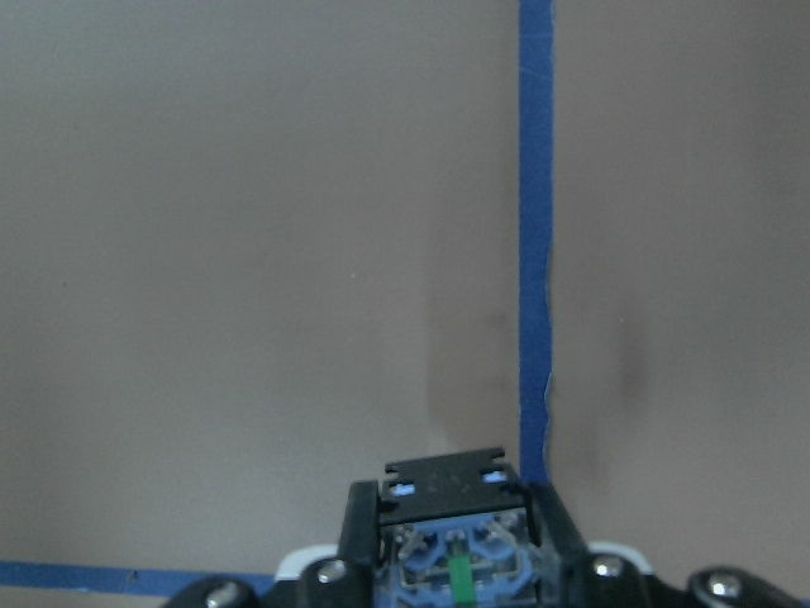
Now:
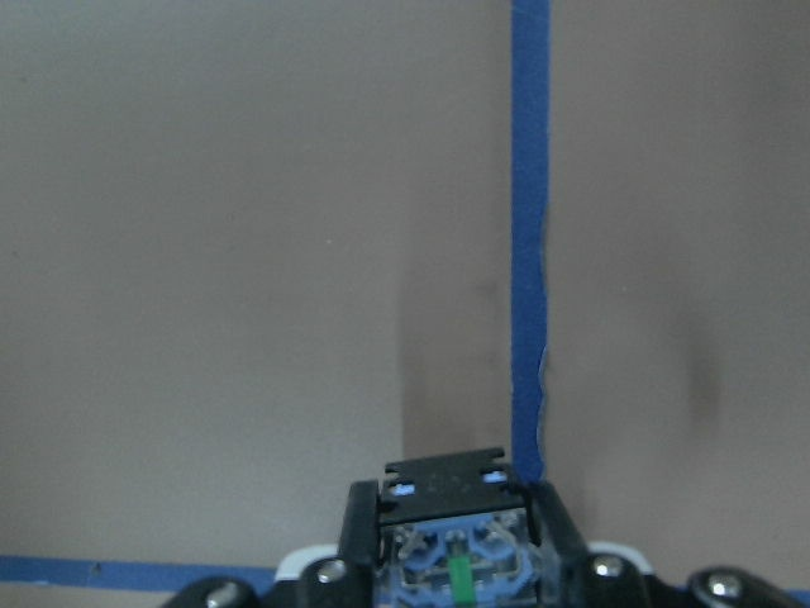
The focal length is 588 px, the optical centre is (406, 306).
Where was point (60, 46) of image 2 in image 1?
[110, 98]
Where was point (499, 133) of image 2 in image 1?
[508, 179]
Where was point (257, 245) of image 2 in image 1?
[287, 278]
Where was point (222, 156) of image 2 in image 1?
[256, 198]
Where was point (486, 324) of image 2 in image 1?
[496, 352]
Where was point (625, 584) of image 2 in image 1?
on the gripper
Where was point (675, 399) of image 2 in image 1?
[669, 421]
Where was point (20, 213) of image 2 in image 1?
[71, 248]
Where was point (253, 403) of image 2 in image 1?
[282, 423]
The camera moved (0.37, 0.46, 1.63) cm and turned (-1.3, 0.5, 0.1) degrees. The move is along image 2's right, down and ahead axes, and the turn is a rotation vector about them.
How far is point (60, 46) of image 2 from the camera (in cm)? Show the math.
Match in image 1: (110, 98)
Lens distortion: small
Without the rotation = (110, 98) rotated by (1.3, -0.5, -0.1) degrees = (101, 82)
Disparity in x = 101 − 60 = 41 px
Pixels from centre = 101 − 406 = -305 px
Depth = (focal length × move right − pixels from centre × move ahead) ÷ disparity = (588 × 0.37 − (-305) × 1.63) ÷ 41 = (217.56 − (-497.15)) ÷ 41 = 714.71 ÷ 41 = 17.4 cm
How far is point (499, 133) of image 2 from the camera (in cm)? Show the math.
Match in image 1: (508, 179)
Lens distortion: small
Without the rotation = (508, 179) rotated by (1.3, -0.5, -0.1) degrees = (503, 165)
Disparity in y = 165 − 133 = 32 px
Pixels from centre = 165 − 306 = -141 px
Depth = (focal length × move down − pixels from centre × move ahead) ÷ disparity = (588 × 0.46 − (-141) × 1.63) ÷ 32 = (270.48 − (-229.83)) ÷ 32 = 500.31 ÷ 32 = 15.6 cm
